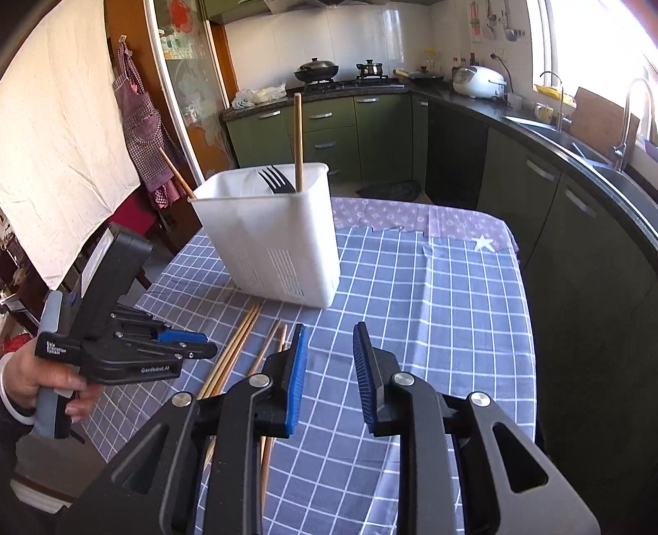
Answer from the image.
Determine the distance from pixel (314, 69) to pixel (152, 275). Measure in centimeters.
188.1cm
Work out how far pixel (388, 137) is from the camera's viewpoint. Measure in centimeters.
161.8cm
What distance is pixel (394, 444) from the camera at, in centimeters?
18.4cm
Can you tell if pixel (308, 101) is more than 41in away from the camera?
yes
